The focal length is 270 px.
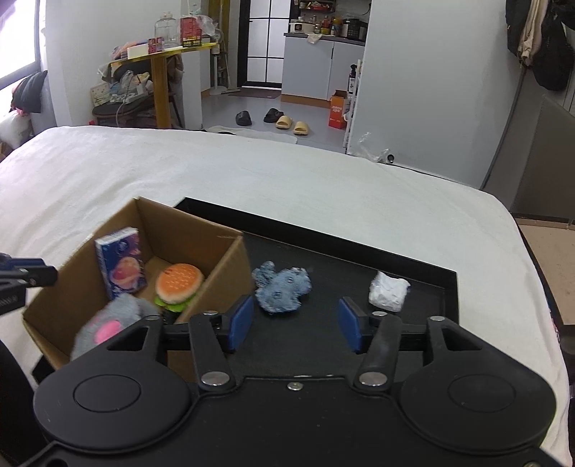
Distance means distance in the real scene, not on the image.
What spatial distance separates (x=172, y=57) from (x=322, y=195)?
4.768 ft

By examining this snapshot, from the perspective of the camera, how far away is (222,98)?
263.4cm

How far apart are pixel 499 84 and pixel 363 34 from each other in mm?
1664

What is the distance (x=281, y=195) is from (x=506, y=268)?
0.446 m

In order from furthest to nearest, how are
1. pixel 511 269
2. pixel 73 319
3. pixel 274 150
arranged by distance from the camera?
pixel 274 150 > pixel 511 269 > pixel 73 319

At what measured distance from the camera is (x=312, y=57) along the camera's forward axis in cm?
219.5

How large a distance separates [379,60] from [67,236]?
61.12 inches

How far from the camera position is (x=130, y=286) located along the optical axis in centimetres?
26.1

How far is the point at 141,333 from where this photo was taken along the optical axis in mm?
80

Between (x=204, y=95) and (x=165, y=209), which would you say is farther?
(x=204, y=95)

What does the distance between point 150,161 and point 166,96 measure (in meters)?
0.738

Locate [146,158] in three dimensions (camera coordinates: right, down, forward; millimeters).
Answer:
(-379, -198, 585)

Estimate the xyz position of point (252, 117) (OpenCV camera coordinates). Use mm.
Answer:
(-371, -1034, 2143)

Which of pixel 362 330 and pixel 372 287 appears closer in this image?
pixel 362 330

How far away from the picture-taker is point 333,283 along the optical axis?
333mm

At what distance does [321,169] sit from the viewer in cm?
57.5

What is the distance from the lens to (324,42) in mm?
2064

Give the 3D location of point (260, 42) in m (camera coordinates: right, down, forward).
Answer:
(-0.412, -2.314, 2.571)

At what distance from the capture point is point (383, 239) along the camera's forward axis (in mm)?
418

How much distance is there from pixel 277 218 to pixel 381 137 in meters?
1.282

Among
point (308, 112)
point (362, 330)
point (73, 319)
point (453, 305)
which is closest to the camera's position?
point (362, 330)

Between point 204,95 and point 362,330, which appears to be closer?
point 362,330

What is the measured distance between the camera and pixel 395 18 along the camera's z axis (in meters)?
1.007
